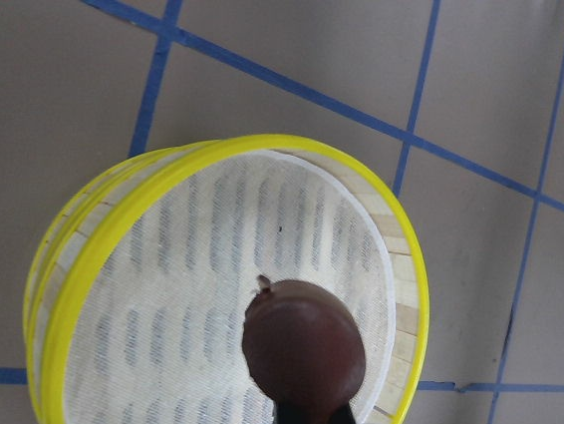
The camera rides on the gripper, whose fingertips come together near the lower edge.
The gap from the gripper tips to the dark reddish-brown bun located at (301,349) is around 4.4 cm.
